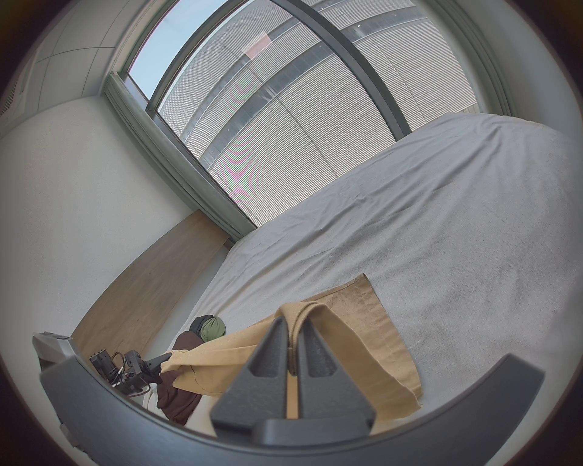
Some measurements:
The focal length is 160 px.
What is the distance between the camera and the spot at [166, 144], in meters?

approx. 0.980 meters

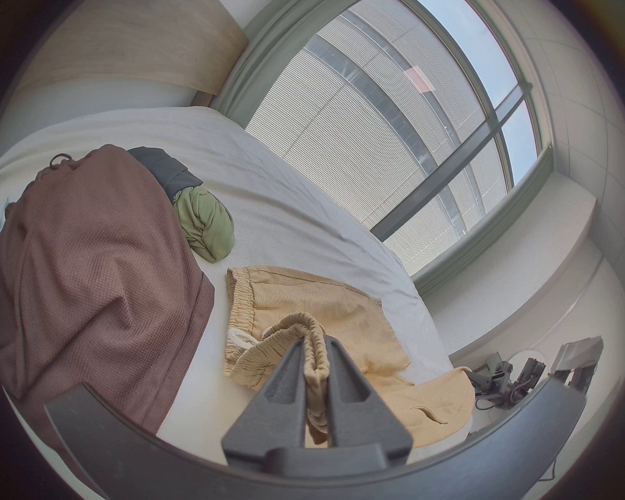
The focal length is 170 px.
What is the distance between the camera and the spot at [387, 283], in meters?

approx. 0.742 meters

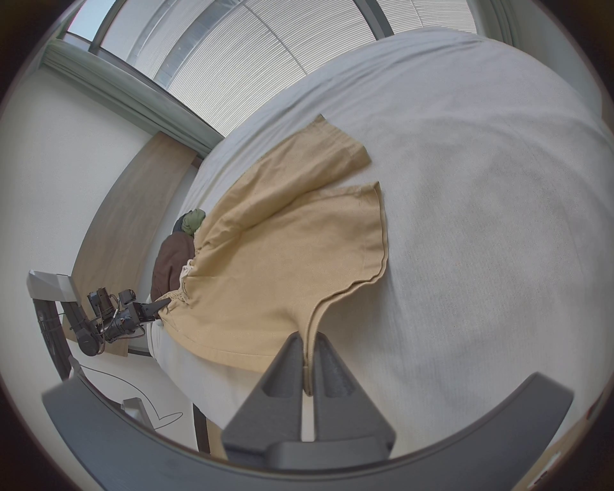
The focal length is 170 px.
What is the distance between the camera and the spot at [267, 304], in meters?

approx. 0.199 meters

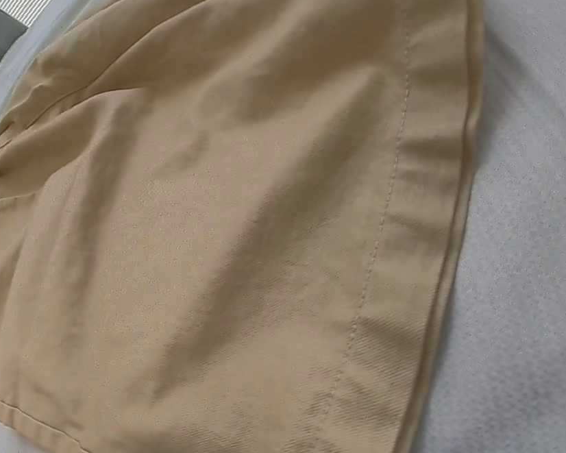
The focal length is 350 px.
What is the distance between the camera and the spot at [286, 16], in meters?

approx. 0.139 meters

